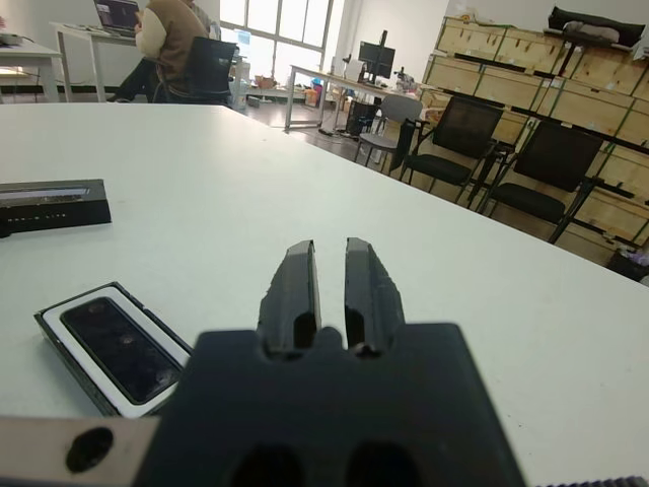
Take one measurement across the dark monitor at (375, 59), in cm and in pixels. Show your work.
True size ≈ 49.0 cm
Endpoints: (359, 56), (392, 63)
Size in pixels = √((392 − 359)² + (63 − 56)²) = 34 px
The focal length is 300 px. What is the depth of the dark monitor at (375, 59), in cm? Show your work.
Depth = focal length × true size / size in pixels = 300 × 49.0 / 34 = 432.4 cm
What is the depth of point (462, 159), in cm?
261.8
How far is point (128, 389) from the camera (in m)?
0.16
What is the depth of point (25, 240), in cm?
25.2
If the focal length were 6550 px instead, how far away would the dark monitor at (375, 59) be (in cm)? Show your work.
Depth = focal length × true size / size in pixels = 6550 × 49.0 / 34 = 9439.7 cm
